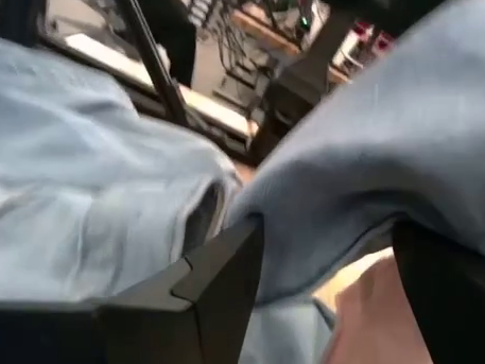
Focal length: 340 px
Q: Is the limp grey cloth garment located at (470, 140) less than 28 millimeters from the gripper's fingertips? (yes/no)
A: No
